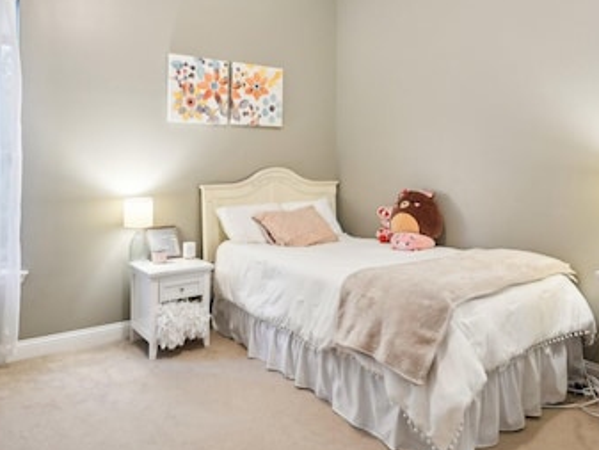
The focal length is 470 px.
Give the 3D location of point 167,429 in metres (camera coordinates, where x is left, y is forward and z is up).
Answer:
(0.63, 2.27, -0.94)

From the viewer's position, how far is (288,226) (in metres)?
3.54

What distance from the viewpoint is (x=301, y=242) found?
3.49 meters

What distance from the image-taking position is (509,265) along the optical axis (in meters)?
2.68

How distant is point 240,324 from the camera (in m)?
3.34

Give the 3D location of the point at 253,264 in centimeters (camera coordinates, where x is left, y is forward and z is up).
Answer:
(32, 309, -24)

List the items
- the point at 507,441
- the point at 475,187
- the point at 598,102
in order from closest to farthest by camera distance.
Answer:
the point at 507,441
the point at 598,102
the point at 475,187

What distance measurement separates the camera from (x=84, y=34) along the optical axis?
2.88 meters

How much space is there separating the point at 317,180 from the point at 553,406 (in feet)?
7.84

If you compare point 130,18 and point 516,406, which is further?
point 130,18

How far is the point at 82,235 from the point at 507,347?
2.53 m

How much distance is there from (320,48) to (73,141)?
2.40 metres

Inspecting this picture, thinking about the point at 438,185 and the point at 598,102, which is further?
the point at 438,185

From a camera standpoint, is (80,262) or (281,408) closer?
(281,408)

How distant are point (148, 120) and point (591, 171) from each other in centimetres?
282

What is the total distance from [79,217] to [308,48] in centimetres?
247

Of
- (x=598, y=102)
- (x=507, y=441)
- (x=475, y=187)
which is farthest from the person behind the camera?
(x=475, y=187)

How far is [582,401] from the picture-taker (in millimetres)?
2792

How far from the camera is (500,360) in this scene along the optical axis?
2263mm

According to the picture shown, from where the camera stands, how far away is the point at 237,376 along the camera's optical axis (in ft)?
9.41

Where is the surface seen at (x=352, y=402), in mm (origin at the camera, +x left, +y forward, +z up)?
(-236, 2446, -841)

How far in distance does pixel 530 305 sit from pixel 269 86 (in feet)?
8.21

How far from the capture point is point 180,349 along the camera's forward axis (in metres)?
3.19
